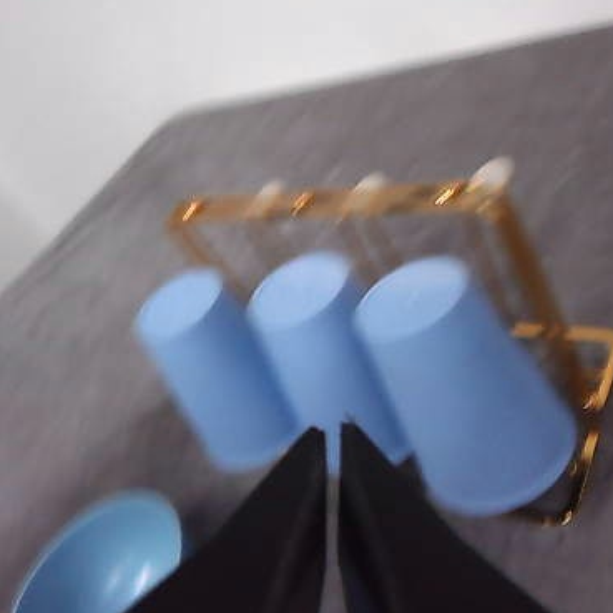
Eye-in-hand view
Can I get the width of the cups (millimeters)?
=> 70 mm
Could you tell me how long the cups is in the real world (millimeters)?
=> 125 mm
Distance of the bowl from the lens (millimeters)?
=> 483 mm
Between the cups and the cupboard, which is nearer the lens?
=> The cups
